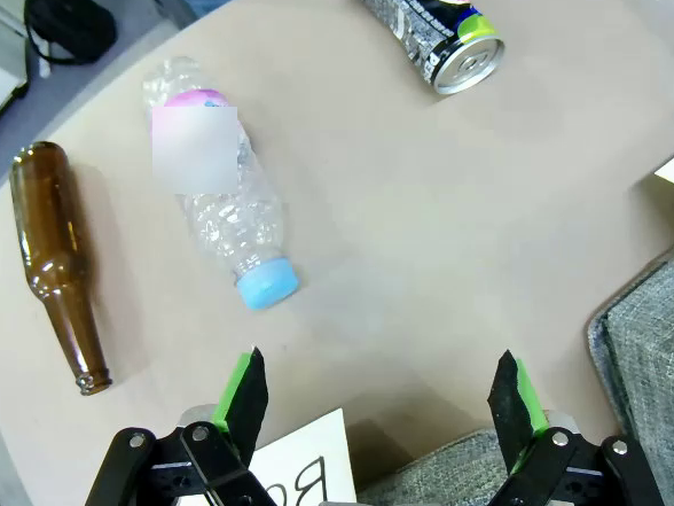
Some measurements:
Input: How far away from the viewer does pixel (647,77) sit?
Output: ~0.22 m
Input: Is pixel (46,426) nearer the camera than pixel (555,84) is? (yes/no)
Output: no
Input: distance camera pixel (491,235)
Output: ~0.23 m
Input: Where along the depth axis is pixel (10,119), counting from the camera?
Output: ~1.38 m
Input: Is pixel (413,199) less than 0.1 m away from where the picture was taken? (yes/no)
Output: no
Input: If I drew a straight line from pixel (10,119) to pixel (491,235), how long would it be?
Output: ~2.02 m
